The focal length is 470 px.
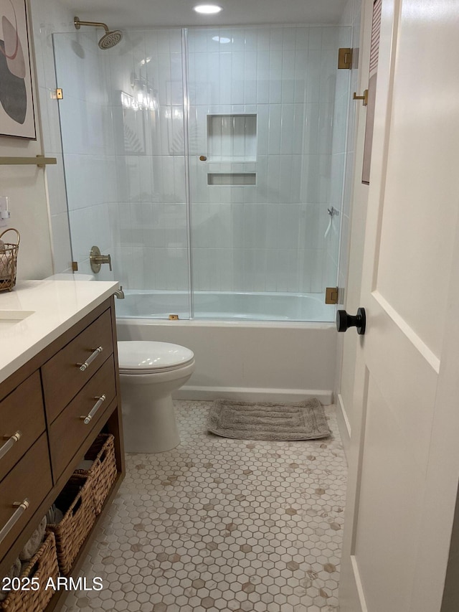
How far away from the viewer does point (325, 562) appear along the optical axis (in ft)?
5.50

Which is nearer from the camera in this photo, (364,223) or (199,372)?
(364,223)

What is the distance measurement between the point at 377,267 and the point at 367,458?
476 mm

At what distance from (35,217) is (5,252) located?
0.57m

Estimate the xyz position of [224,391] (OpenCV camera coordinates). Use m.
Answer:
(-0.03, 0.51, 2.83)

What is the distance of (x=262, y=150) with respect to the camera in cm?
318

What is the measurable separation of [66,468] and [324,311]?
73.8 inches

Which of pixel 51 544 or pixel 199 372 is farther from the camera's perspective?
pixel 199 372

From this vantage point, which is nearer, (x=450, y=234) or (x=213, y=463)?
(x=450, y=234)

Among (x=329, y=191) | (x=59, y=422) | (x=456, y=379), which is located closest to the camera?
(x=456, y=379)

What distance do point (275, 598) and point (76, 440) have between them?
0.82 meters

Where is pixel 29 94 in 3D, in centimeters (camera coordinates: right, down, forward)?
(-87, -92, 206)

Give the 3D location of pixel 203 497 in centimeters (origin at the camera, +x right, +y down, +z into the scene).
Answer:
(-11, 82, 202)

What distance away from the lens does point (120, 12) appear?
2697 mm

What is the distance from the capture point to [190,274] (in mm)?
3189

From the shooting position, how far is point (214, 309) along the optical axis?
3.08 meters

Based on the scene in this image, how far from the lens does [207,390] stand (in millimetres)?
2848

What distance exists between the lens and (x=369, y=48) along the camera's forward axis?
6.78 feet

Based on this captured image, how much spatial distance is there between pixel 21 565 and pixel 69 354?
57 cm

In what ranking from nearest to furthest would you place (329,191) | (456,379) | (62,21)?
1. (456,379)
2. (62,21)
3. (329,191)

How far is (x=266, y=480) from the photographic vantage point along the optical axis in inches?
83.7

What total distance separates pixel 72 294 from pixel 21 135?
33.0 inches

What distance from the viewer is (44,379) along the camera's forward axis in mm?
1233
